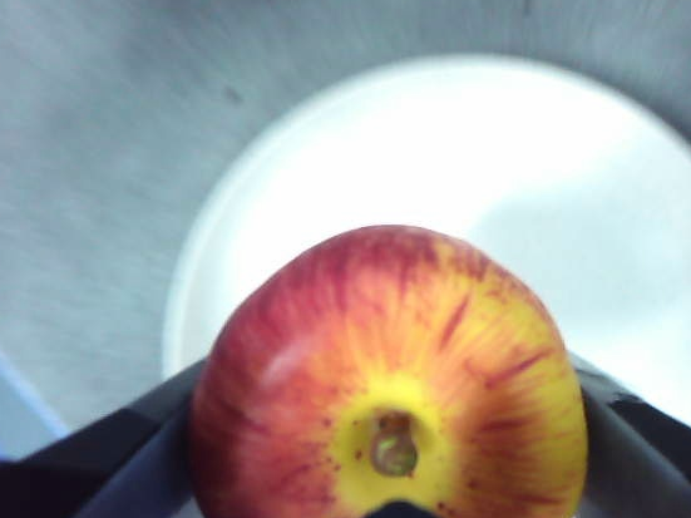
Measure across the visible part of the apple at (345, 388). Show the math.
Physical size ≈ 6.4 cm
Opposite edges: (196, 388), (578, 388)
Apparent size = 578 − 196 = 382 px
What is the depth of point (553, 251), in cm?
20.9
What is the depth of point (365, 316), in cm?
8.5
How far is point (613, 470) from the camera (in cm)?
9.6
